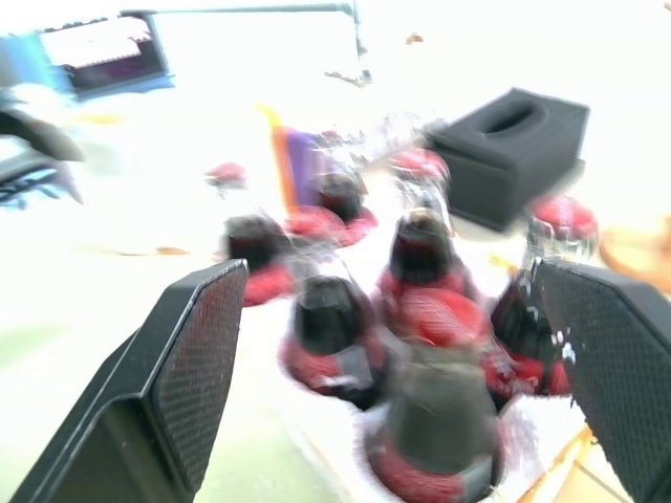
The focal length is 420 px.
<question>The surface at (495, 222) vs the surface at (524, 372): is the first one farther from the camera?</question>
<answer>Yes.</answer>
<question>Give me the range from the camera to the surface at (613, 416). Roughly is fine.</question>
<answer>7 cm.</answer>
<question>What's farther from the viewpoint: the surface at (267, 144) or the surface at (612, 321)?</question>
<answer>The surface at (267, 144).</answer>
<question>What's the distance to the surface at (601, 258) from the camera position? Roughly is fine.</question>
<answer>43 cm.</answer>
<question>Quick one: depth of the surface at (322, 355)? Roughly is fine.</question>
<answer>22 cm.</answer>
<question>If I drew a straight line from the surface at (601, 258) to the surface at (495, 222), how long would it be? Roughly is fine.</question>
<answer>12 cm.</answer>
